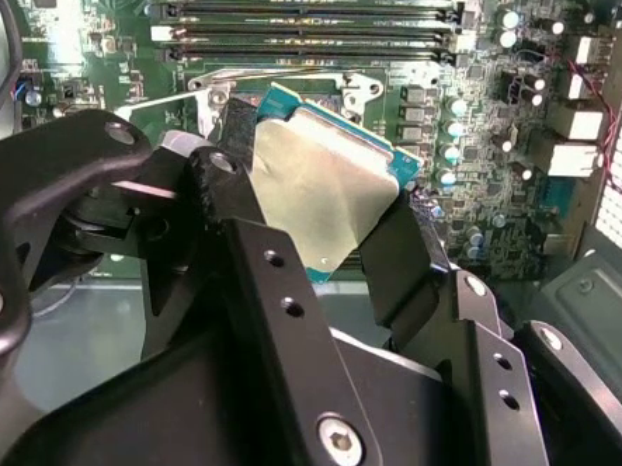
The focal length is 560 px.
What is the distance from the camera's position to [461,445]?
0.264 ft

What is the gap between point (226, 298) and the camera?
0.086 m

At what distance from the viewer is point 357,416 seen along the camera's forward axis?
0.227 ft

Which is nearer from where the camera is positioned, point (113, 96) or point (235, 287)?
point (235, 287)

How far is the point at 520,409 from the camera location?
8.6 centimetres

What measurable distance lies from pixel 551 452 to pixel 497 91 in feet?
0.779

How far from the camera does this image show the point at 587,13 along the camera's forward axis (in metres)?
0.282

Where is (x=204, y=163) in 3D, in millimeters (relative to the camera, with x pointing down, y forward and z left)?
(-14, 112, 22)

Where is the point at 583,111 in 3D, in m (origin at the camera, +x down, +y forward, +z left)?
(-0.061, 0.281, -0.136)

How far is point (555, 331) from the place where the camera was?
116 mm

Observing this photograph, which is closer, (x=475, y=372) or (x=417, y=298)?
(x=475, y=372)

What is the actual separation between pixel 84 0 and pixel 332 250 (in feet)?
0.660

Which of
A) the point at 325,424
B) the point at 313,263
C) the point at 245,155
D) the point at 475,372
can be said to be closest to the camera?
the point at 325,424

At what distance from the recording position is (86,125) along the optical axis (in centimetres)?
10.0

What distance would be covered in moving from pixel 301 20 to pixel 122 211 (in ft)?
0.657

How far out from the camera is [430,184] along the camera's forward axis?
1.056ft

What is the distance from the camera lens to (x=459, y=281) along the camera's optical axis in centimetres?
12.0

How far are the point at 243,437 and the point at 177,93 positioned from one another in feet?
0.819

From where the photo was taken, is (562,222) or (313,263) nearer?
(313,263)

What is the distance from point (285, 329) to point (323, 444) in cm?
1.7

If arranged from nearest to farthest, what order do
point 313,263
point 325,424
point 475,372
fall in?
point 325,424, point 475,372, point 313,263

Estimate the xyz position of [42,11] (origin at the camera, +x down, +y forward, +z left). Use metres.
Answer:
(-0.111, 0.266, 0.135)
